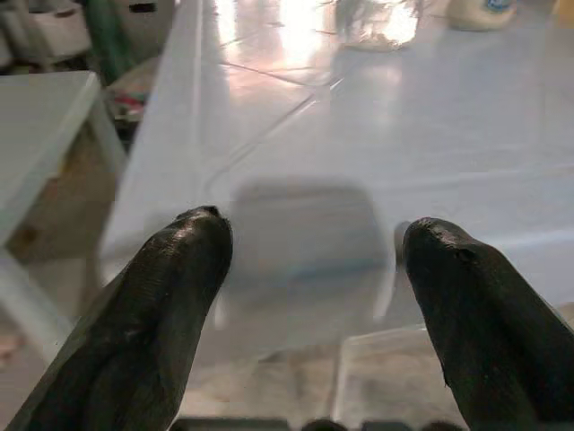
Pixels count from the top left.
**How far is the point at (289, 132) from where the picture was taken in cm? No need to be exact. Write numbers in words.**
fifteen centimetres

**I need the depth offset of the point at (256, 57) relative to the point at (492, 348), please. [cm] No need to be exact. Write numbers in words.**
sixteen centimetres

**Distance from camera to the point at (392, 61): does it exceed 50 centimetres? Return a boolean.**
false

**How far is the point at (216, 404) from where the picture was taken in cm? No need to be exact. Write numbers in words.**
seventy-six centimetres

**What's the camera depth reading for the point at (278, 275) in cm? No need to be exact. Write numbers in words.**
ten centimetres

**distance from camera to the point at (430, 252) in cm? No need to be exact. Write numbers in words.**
nine centimetres

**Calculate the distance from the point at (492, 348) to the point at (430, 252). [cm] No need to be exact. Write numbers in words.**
three centimetres

